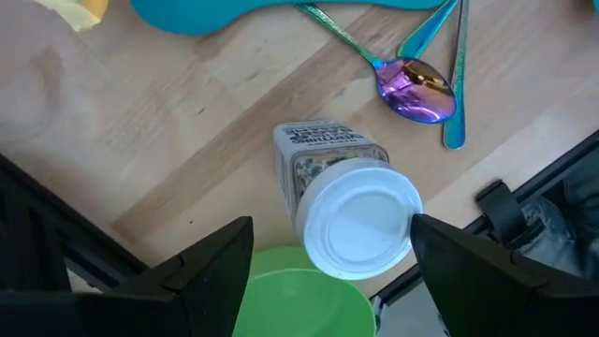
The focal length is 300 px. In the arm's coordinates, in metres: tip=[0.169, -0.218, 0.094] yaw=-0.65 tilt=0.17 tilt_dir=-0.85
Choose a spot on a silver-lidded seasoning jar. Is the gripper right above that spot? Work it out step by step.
Silver-lidded seasoning jar: pixel (314, 143)
Where the gripper would land: (330, 224)
Offset right in the picture ≈ 0.002 m
Offset up in the picture ≈ 0.019 m
Picture right, in the arm's axes = (cos(yaw), sin(yaw)) = (cos(-0.65), sin(-0.65)) = (0.796, -0.605)
Picture up, in the arm's axes = (-sin(yaw), cos(yaw)) = (0.605, 0.796)
Move = offset right * picture right + offset up * picture up = 0.002 * (0.796, -0.605) + 0.019 * (0.605, 0.796) = (0.013, 0.014) m
Goal = tip + move = (0.169, -0.218) + (0.013, 0.014) = (0.182, -0.204) m
Distance to move = sqrt(0.013^2 + 0.014^2) = 0.019 m
Lined up (within 0.02 m)? 0.019 < 0.02, so yes
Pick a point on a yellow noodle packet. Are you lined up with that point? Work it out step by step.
Yellow noodle packet: pixel (90, 14)
Where the gripper would land: (330, 224)
Offset right in the picture ≈ -0.089 m
Offset up in the picture ≈ 0.073 m
Picture right, in the arm's axes = (cos(yaw), sin(yaw)) = (cos(-0.65), sin(-0.65)) = (0.796, -0.605)
Picture up, in the arm's axes = (-sin(yaw), cos(yaw)) = (0.605, 0.796)
Move = offset right * picture right + offset up * picture up = -0.089 * (0.796, -0.605) + 0.073 * (0.605, 0.796) = (-0.027, 0.112) m
Goal = tip + move = (0.169, -0.218) + (-0.027, 0.112) = (0.142, -0.106) m
Distance to move = sqrt((-0.027)^2 + 0.112^2) = 0.115 m
Lined up (within 0.02 m)? 0.115 >= 0.02, so no
